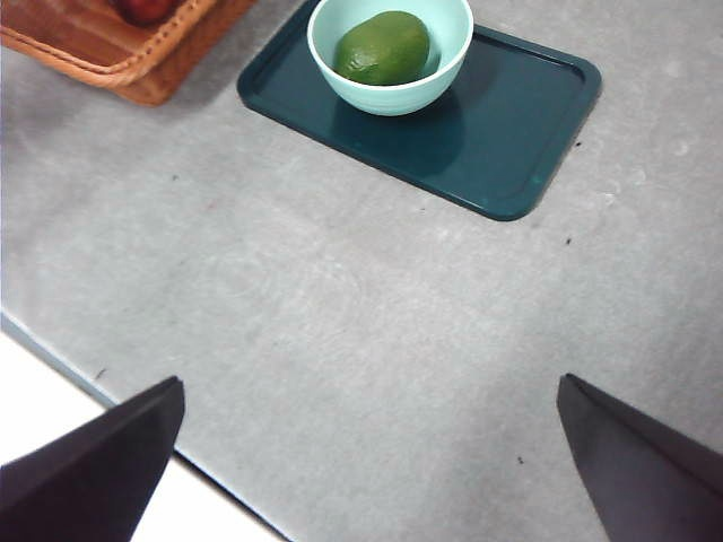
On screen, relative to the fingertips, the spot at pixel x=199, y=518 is lower.
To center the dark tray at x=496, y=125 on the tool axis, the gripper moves 97 millimetres to the right and 33 millimetres up.
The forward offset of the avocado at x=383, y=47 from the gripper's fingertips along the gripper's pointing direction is 297 millimetres.
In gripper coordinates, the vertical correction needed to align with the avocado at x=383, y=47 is 88 millimetres up.
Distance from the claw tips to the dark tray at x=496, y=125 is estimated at 321 millimetres.
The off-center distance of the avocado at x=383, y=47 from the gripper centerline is 9 millimetres to the right.
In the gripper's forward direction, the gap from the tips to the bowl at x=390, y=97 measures 269 millimetres.
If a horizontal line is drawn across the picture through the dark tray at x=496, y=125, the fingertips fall below it.
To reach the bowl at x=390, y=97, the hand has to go right.
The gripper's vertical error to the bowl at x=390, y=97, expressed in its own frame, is 56 millimetres up.
